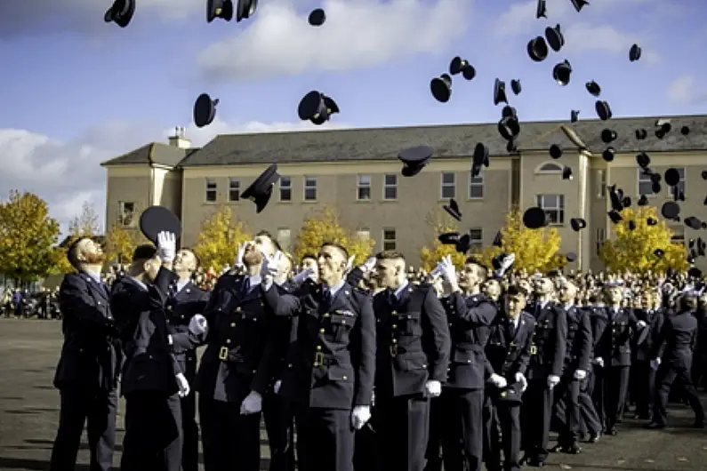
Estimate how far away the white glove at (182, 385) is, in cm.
855.5
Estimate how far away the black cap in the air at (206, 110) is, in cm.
1074.2
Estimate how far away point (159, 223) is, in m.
8.344
